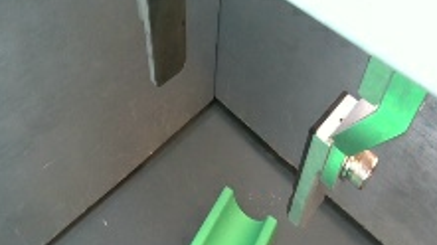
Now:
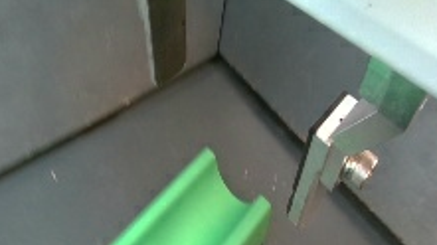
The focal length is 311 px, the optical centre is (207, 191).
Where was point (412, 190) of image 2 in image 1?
[368, 192]
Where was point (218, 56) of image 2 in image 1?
[215, 100]
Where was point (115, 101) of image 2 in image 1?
[143, 154]
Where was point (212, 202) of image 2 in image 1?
[234, 224]
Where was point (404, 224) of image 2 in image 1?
[365, 215]
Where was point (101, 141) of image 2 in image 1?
[136, 188]
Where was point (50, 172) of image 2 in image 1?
[102, 221]
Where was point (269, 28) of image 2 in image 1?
[255, 78]
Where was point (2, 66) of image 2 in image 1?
[59, 146]
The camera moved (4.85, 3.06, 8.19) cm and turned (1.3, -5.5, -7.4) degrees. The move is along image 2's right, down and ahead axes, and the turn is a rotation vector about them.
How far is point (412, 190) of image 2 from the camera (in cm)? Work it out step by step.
In image 1: (368, 192)
Lens distortion: small
Without the rotation = (368, 192) rotated by (-1.3, 5.5, 7.4) degrees = (406, 223)
Shift in y = 223 - 190 = 33 px
Pixels from centre = 223 - 191 = 32 px
Depth = (focal length × move down - pixels from centre × move ahead) / shift = (311 × 3.06 - 32 × 8.19) / 33 = (951.66 - 262.08) / 33 = 689.58 / 33 = 20.9 cm
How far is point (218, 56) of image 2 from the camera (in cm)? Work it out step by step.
In image 1: (215, 100)
Lens distortion: small, but non-square pixels can throw off triangulation
Depth by eye ≈ 33.3 cm
